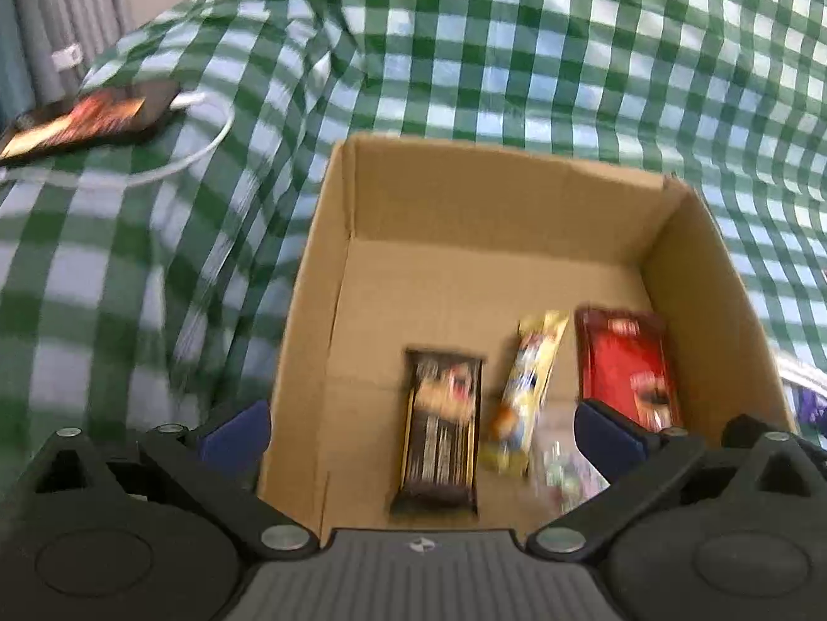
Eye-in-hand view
(1) To make the black cracker pack's bounding box enclose the red pouch as well, do you extend it on the left or right side?
Solution: Right.
(2) Which way should I slide the picture under the crop box to centre the red pouch, right or left?
Solution: Left.
(3) If this photo were rotated 180 degrees, which side of the yellow snack would the phone be on: left or right?
Solution: Right.
(4) If I push the phone from its left side, will it move away from the centre or toward the centre of the photo?
Solution: Toward the centre.
(5) If someone viewed this photo upside down, would the black cracker pack look higher than the phone to them?
Solution: Yes.
